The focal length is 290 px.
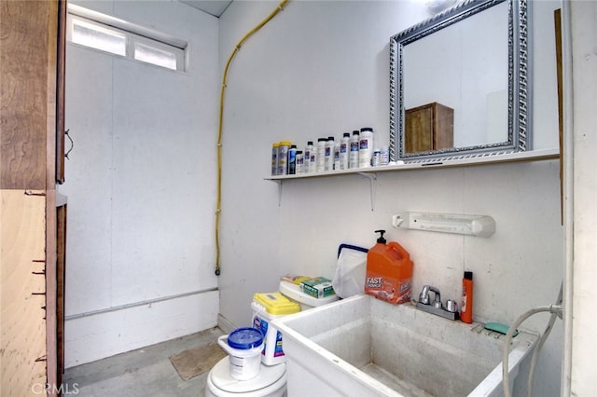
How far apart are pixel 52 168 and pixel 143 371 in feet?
6.05

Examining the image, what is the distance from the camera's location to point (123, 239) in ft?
7.89

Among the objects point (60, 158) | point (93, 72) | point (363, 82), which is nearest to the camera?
point (60, 158)

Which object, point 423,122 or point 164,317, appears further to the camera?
point 164,317

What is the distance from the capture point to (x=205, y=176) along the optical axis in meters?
2.80

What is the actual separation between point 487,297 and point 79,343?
271 centimetres

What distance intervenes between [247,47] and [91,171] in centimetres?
161

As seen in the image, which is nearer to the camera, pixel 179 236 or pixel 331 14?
pixel 331 14

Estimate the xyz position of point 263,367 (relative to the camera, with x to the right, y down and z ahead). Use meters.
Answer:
(-0.17, 0.81, 1.39)

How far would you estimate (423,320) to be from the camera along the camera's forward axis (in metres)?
1.14

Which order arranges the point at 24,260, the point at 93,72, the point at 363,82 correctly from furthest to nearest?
the point at 93,72 > the point at 363,82 > the point at 24,260

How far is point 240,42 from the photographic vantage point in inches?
98.3

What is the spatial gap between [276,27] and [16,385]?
2298mm

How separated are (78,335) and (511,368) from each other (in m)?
2.71

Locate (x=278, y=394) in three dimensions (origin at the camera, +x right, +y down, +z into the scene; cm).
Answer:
(-9, 89, 131)

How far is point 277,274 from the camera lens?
2.08 m

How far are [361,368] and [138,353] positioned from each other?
1.99m

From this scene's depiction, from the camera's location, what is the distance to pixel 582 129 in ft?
1.39

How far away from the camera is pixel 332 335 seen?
1170mm

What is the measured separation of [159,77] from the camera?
2547 millimetres

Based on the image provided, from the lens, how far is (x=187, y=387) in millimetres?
1927

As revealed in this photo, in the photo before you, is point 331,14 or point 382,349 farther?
point 331,14

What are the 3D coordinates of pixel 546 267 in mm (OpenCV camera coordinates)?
(811, 228, 945)
